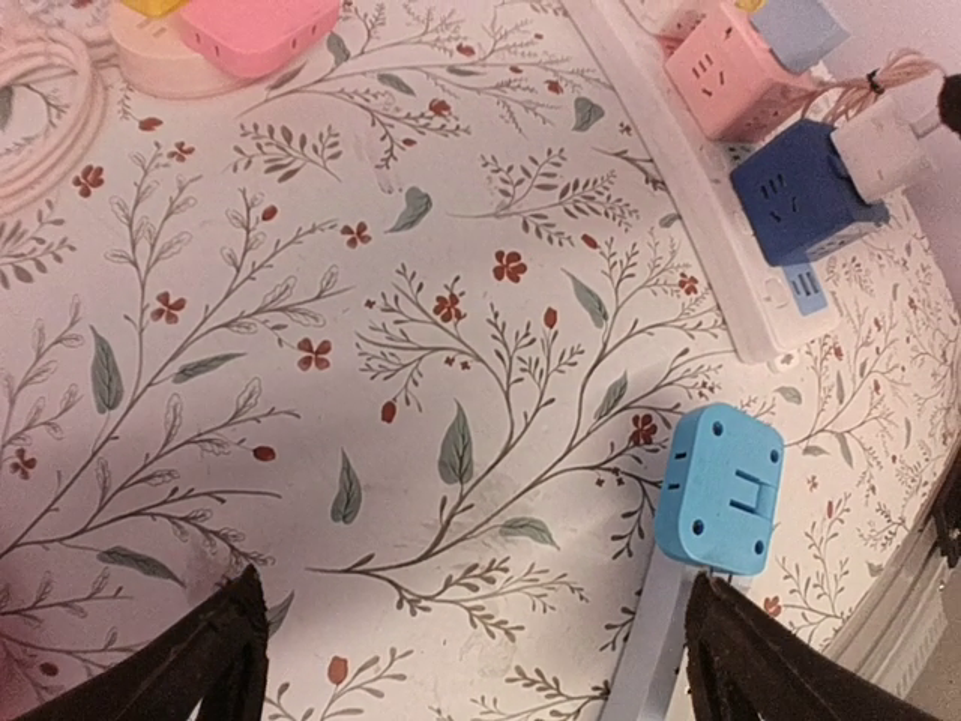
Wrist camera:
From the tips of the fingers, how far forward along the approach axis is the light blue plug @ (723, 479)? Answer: 7.8 centimetres forward.
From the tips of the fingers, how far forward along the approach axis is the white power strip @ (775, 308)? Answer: 15.9 centimetres forward.
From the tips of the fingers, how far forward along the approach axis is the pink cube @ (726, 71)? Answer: 20.7 centimetres forward.
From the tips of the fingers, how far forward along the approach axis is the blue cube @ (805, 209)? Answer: 15.9 centimetres forward.
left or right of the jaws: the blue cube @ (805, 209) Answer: Looks like right.
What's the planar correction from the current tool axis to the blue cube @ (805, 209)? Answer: To center the blue cube @ (805, 209) on the tool axis, the gripper moves 16.2 centimetres right and 6.1 centimetres up.
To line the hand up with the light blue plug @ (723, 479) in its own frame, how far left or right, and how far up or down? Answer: The gripper should go 9.5 centimetres right and 3.4 centimetres down.
